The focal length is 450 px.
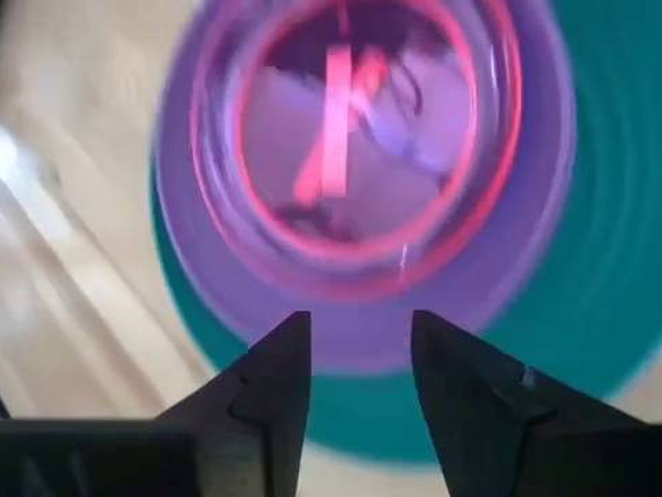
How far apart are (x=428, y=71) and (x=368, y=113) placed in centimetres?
3.1

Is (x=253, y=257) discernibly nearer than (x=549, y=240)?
No

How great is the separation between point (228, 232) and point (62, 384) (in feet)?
0.873

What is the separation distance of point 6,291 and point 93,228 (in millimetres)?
155

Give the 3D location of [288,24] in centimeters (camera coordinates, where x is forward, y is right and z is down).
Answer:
(21.7, -2.1, -10.9)

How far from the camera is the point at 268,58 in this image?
0.225 meters

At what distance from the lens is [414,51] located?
0.628 feet

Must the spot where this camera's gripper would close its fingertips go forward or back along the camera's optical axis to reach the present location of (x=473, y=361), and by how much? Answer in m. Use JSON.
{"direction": "back", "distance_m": 0.031}

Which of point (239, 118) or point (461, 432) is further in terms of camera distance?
point (239, 118)

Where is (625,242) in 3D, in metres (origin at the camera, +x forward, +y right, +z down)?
(0.153, 0.099, -0.002)

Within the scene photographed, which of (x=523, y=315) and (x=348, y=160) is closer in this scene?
(x=523, y=315)

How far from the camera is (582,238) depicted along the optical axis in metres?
0.161

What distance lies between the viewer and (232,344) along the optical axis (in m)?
0.238

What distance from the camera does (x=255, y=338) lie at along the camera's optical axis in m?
0.215

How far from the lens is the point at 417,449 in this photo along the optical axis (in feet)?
0.625

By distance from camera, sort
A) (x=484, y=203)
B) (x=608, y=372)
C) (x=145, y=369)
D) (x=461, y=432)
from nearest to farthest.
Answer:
1. (x=461, y=432)
2. (x=608, y=372)
3. (x=484, y=203)
4. (x=145, y=369)

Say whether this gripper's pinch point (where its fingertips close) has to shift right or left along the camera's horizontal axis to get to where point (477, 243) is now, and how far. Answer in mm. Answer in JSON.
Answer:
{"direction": "right", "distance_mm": 49}

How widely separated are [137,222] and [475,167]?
0.243 meters

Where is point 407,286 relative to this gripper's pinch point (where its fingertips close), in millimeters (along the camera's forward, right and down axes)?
(76, 25, -4)

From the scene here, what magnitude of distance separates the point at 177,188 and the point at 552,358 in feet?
0.632

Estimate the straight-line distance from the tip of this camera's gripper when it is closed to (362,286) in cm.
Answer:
8.8

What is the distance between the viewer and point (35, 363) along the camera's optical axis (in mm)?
399

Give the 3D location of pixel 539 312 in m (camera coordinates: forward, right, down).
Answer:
(0.170, 0.078, 0.024)

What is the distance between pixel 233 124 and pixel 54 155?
22.3cm

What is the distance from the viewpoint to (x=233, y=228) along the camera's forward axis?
232 mm

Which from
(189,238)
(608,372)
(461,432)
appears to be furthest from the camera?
(189,238)

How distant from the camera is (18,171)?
1.286 feet
